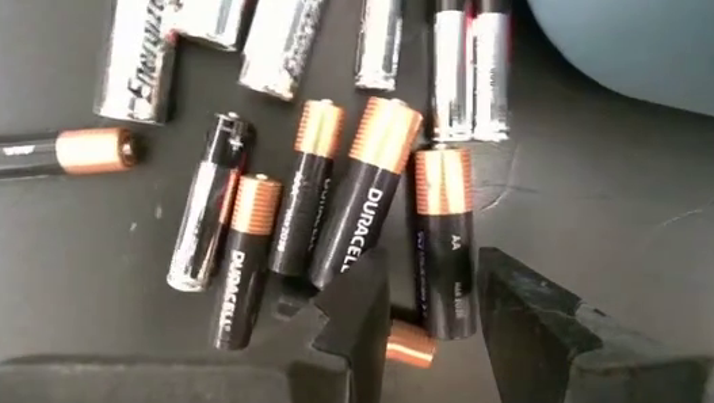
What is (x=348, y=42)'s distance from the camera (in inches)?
4.43

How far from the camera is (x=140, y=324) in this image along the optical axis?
11.7 centimetres

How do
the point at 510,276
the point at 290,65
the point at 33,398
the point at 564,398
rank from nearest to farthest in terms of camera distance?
the point at 33,398 < the point at 564,398 < the point at 510,276 < the point at 290,65

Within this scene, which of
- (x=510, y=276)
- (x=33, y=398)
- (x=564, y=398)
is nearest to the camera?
(x=33, y=398)

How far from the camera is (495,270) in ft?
0.302

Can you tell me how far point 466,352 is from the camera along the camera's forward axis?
0.405ft

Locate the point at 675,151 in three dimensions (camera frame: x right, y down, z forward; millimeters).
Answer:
(92, -15, 120)

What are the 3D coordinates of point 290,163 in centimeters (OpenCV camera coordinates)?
(-1.7, -1.0, 11.5)

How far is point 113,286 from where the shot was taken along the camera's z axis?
0.116m

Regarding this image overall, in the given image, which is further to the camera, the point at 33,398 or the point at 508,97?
the point at 508,97

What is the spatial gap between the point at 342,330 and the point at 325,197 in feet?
0.167

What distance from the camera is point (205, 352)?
4.69 inches

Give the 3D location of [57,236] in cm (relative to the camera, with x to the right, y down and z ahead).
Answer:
(-7.4, 0.9, 11.4)

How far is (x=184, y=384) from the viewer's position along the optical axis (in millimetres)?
36

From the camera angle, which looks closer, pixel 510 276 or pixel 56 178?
pixel 510 276

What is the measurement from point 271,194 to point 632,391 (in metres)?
0.083

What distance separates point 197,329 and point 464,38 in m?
0.102

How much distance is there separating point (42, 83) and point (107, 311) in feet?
0.191

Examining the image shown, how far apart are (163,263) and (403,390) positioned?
7.3cm

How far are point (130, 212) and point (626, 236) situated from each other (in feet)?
0.444

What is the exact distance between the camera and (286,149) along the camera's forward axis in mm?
115

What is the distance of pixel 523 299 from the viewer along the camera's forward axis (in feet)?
0.253
